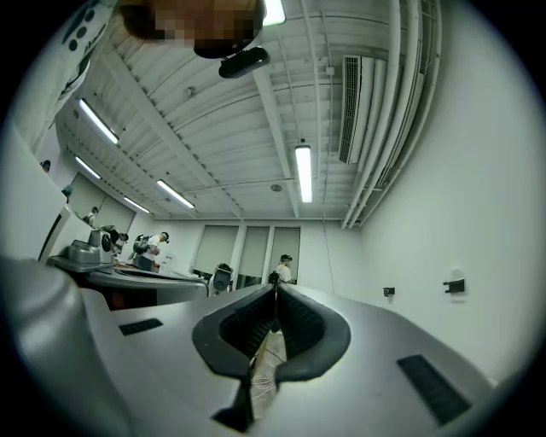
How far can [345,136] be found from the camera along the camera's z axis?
1383mm

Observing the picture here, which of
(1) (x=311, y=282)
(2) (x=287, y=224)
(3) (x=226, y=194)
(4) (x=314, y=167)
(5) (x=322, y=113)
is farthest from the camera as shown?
(2) (x=287, y=224)

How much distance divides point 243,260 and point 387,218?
12.116 ft

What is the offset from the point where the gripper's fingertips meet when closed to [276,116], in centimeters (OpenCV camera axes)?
(0.1, -132.7, 122.9)

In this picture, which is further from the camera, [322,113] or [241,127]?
[241,127]

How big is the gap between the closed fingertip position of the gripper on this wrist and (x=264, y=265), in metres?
3.536

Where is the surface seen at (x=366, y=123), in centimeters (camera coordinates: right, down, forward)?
(107.8, -117.5, 115.9)

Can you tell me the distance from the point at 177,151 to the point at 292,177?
7.057ft

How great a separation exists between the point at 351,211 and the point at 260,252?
264.0cm

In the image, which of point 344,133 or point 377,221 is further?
point 377,221

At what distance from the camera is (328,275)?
284.6cm

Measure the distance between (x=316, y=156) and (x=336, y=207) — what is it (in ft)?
5.502

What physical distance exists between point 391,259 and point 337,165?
1824 millimetres

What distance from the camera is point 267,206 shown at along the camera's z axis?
3.626 metres

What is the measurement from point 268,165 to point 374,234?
255.1 cm

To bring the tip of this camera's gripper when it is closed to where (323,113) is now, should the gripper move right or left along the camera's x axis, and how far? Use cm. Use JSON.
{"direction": "right", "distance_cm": 60.3}

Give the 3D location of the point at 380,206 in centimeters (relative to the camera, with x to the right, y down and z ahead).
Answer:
(198.2, -25.6, 208.1)

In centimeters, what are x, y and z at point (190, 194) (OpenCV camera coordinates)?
(-255.5, -77.2, 336.1)

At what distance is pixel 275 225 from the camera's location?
3.877 meters

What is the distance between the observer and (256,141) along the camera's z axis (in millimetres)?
1836

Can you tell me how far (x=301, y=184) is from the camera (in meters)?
2.136

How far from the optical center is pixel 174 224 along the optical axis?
15.802 ft

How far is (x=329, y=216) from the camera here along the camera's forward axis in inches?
132.79

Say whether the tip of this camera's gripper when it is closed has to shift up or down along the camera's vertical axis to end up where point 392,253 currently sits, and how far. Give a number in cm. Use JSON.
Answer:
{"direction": "down", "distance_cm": 48.3}

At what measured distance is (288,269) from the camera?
286.2 centimetres

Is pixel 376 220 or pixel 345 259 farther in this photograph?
pixel 345 259

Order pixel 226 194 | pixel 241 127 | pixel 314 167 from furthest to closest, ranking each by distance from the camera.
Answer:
1. pixel 226 194
2. pixel 314 167
3. pixel 241 127
